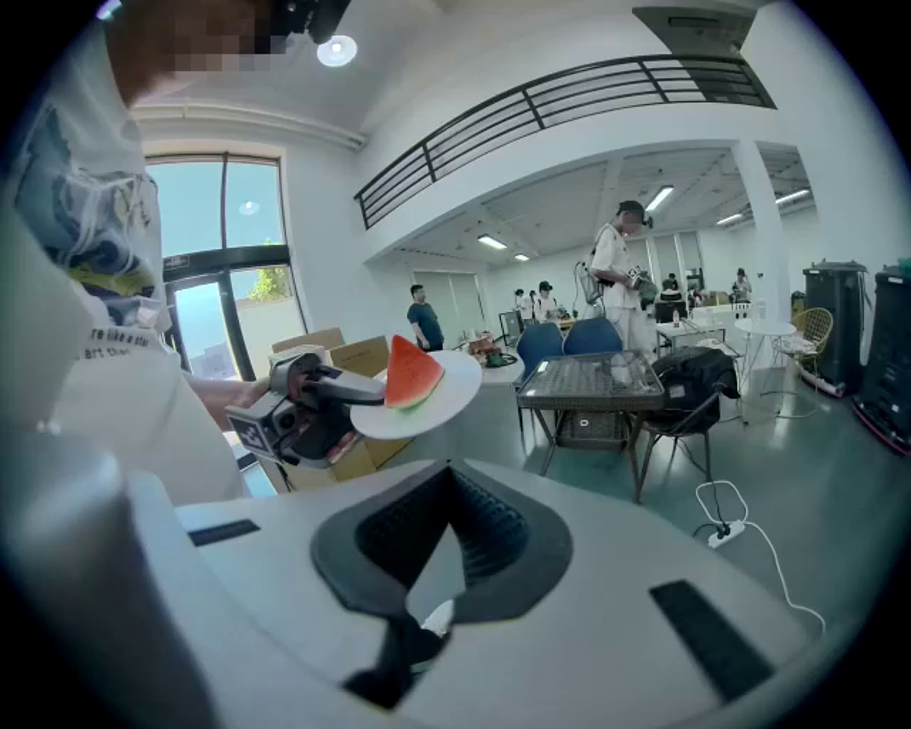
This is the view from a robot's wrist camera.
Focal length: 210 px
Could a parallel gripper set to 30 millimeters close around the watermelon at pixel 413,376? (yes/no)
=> No
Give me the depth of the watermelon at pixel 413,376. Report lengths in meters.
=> 0.214 meters
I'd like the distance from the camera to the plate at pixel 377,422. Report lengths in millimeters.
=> 197 millimeters
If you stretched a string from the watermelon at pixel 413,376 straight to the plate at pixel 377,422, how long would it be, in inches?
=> 2.2 inches
